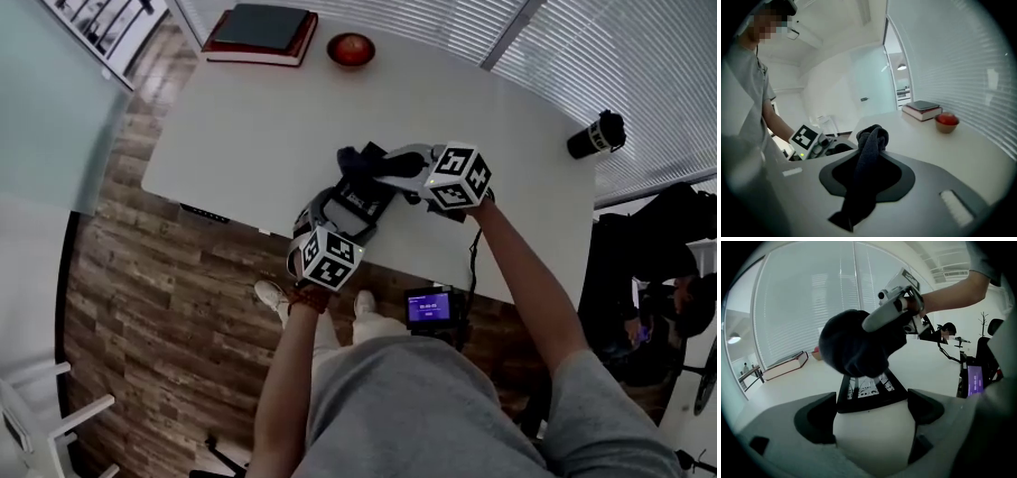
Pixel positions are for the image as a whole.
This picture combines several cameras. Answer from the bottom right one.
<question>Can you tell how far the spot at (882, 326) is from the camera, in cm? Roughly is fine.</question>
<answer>12 cm</answer>
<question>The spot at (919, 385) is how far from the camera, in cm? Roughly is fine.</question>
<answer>12 cm</answer>
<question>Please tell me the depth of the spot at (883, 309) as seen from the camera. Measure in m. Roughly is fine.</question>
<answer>0.11 m</answer>
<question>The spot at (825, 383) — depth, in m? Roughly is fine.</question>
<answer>0.16 m</answer>
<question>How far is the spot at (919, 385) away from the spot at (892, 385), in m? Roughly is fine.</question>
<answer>0.06 m</answer>
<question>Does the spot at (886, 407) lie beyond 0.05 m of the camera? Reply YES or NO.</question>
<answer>YES</answer>
